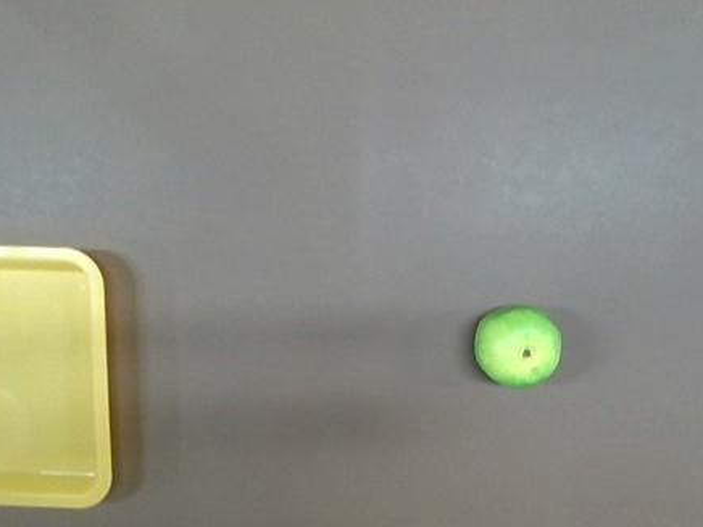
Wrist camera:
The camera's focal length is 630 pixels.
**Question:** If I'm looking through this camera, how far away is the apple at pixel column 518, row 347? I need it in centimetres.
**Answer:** 54.5 centimetres

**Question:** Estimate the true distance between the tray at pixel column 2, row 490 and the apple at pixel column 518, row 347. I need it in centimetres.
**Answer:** 54.7 centimetres

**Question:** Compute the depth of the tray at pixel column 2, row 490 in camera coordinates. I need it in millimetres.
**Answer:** 637 millimetres

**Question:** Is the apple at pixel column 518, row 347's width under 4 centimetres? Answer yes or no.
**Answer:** no

